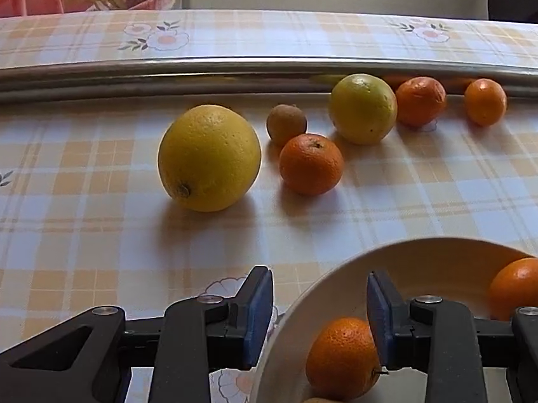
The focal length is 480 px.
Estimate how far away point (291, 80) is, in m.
0.346
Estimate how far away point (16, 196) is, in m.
0.249
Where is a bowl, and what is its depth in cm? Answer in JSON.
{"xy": [451, 268], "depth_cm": 23.8}
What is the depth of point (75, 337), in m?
0.082
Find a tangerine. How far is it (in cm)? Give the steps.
Location: (310, 159)
Endpoints: (278, 159), (342, 170)
Apparent size = sqrt((342 - 278)**2 + (170 - 159)**2) = 65 px
Real size ~ 3.8 cm
Depth = focal length * real size / apparent size = 480 * 3.8 / 65 = 28.1 cm
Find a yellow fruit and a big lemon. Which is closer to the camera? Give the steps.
Yellow fruit: pixel (363, 102), depth ~ 30.4 cm
Big lemon: pixel (211, 153), depth ~ 23.4 cm
Comparison: 23.4 < 30.4
Closer: big lemon
